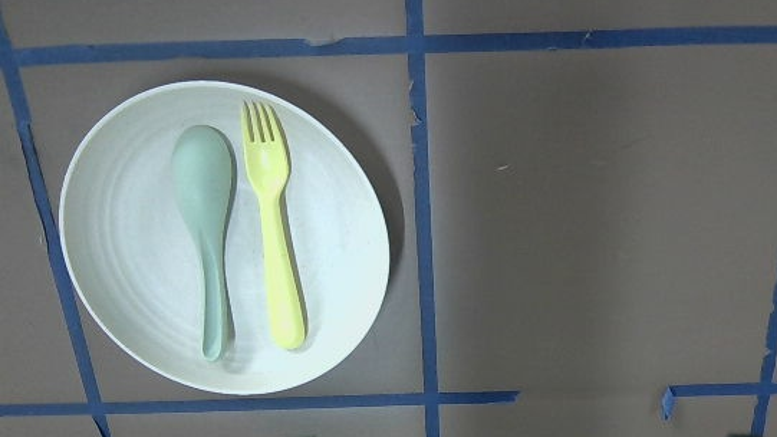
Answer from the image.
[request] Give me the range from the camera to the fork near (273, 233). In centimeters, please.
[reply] 42.1
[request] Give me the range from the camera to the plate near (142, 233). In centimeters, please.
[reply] 42.8
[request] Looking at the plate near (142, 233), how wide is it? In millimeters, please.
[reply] 199
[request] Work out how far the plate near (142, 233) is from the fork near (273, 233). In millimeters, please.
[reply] 86
